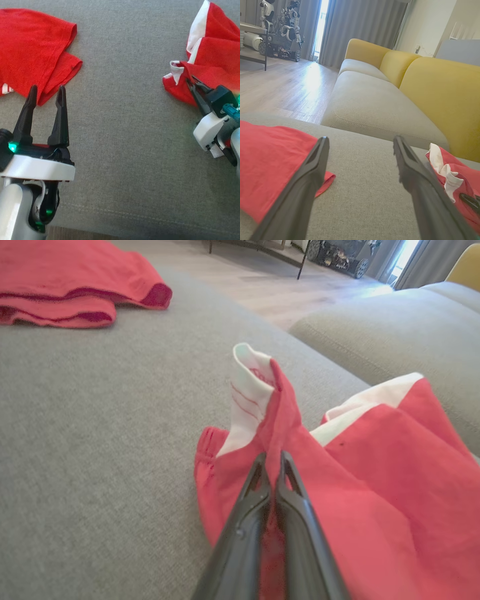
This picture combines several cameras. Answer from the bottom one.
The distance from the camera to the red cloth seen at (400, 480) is eleven centimetres.
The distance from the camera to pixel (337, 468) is eleven centimetres.
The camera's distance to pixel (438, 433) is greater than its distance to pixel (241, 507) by five centimetres.
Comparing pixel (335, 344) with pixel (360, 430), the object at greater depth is pixel (335, 344).
